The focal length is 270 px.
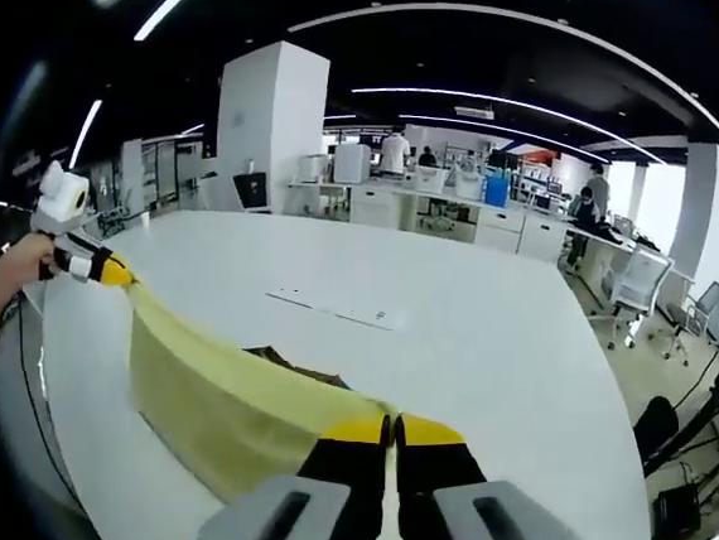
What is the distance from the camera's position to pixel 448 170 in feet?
6.88

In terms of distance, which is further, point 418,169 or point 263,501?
point 418,169

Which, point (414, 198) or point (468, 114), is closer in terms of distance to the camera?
point (414, 198)

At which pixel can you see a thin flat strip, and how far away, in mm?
(362, 322), 478 mm

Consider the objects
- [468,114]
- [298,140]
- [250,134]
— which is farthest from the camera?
[468,114]

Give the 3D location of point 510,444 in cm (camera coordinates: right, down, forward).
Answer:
(17.8, 21.1, 23.2)

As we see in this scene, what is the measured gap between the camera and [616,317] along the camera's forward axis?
60.15 inches

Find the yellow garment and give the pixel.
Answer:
[225, 403]

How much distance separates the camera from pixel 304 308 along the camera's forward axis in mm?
514

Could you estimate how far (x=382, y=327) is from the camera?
0.47 metres

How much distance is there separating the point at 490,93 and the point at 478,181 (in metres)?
3.12

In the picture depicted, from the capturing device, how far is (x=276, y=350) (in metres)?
0.40

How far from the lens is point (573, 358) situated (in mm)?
358

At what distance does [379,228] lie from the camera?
105.6 centimetres

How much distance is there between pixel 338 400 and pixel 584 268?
3571 millimetres

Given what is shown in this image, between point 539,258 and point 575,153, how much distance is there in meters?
5.26

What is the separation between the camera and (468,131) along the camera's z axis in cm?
544.3

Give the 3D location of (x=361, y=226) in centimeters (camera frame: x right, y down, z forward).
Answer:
(0.6, -17.9, 108.6)

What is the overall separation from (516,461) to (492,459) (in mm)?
32
